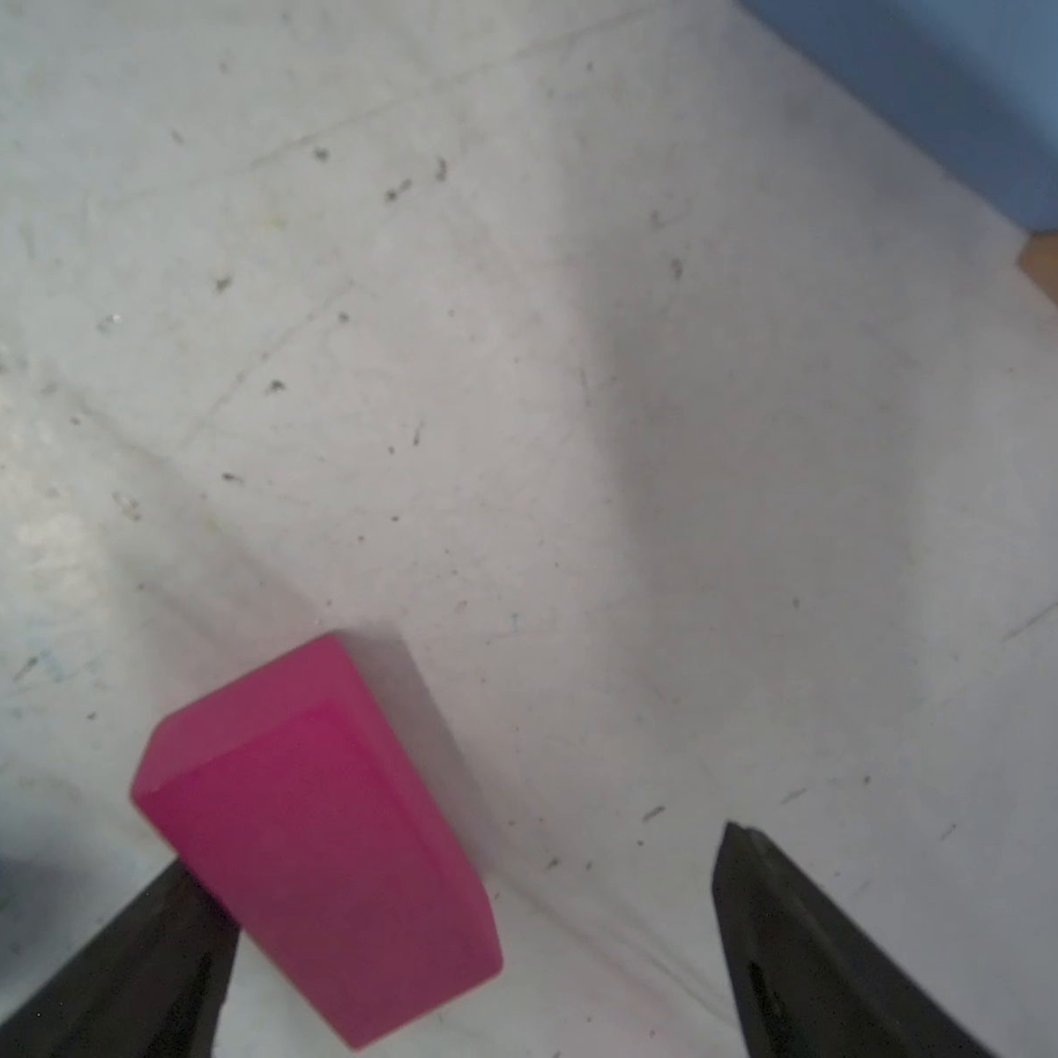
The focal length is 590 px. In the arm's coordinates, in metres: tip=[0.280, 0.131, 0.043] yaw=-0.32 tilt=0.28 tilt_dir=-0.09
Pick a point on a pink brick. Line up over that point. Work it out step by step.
Pink brick: pixel (278, 784)
Where the gripper would land: (448, 735)
Offset right in the picture ≈ -0.030 m
Offset up in the picture ≈ 0.020 m (as if seen from straight overhead; perspective puts the point's pixel below the landing spot)
Picture right, in the arm's axes = (cos(yaw), sin(yaw)) = (cos(-0.32), sin(-0.32)) = (0.949, -0.315)
Picture up, in the arm's axes = (-sin(yaw), cos(yaw)) = (0.315, 0.949)
Move = offset right · picture right + offset up · picture up = -0.030 · (0.949, -0.315) + 0.020 · (0.315, 0.949) = (-0.022, 0.028) m
Target = tip + move = (0.280, 0.131) + (-0.022, 0.028) = (0.258, 0.159) m
Length of the move = √((-0.022)² + 0.028²) = 0.036 m
Already lined up (within 0.02 m)? 0.036 ≥ 0.02, so no
